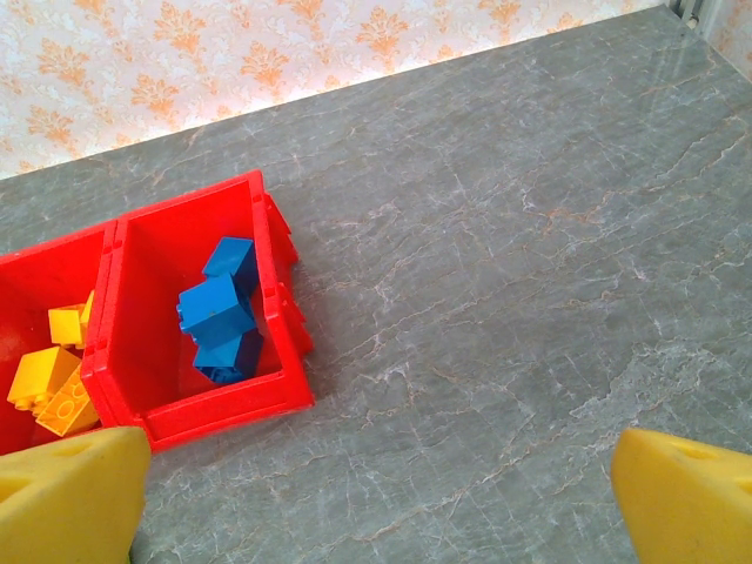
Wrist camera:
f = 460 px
Input: If this photo were mirrored by mistake, on which side of the orange lego seen at x=68, y=414 would the blue lego seen at x=228, y=363 appear, left or right?
[1] left [2] right
Output: 1
Input: When swapping the small blue brick seen at x=215, y=311 and the orange lego seen at x=68, y=414, which object travels toward the left of the frame: the orange lego seen at x=68, y=414 or the small blue brick seen at x=215, y=311?
[1] the small blue brick [2] the orange lego
Output: 1
Input: From the wrist camera's view, on which side of the gripper, left or right, could another object sit without sharing the small blue brick seen at x=215, y=311's side?
[1] right [2] left
Output: 1
